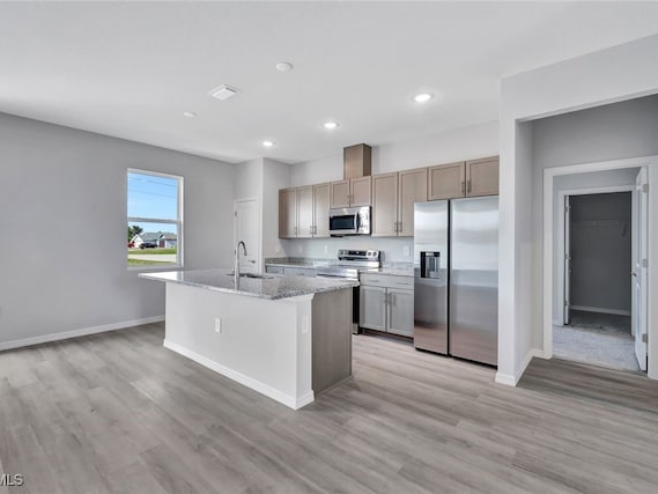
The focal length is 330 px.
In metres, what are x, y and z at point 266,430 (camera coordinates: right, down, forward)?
(-0.42, 1.23, 2.19)

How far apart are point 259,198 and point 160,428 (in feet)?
13.6

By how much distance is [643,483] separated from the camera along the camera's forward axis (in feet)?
5.97

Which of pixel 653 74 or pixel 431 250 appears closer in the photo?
pixel 653 74

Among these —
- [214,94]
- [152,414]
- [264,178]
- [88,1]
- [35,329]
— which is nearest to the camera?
[88,1]

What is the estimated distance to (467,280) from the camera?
3.50 meters

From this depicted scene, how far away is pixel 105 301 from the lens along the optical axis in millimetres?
4461

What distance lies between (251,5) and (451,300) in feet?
10.4

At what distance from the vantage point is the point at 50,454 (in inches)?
74.1

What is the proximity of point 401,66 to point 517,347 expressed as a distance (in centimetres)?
270

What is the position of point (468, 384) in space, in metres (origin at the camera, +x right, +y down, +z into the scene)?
(1.24, 1.23, 3.00)

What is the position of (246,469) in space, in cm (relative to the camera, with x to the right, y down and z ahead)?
(-46, 124, 182)

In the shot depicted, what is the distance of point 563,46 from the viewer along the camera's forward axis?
8.32 ft

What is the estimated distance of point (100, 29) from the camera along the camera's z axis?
219cm

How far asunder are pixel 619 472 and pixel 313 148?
4.72m

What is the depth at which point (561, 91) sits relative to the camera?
2770mm

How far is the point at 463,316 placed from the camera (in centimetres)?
355

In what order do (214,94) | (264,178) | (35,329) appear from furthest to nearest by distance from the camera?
(264,178)
(35,329)
(214,94)

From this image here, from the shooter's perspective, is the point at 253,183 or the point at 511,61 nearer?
the point at 511,61

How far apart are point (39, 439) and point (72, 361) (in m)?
1.55

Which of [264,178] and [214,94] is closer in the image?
[214,94]

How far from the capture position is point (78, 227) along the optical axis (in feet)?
13.7

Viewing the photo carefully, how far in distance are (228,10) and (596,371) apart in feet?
14.5
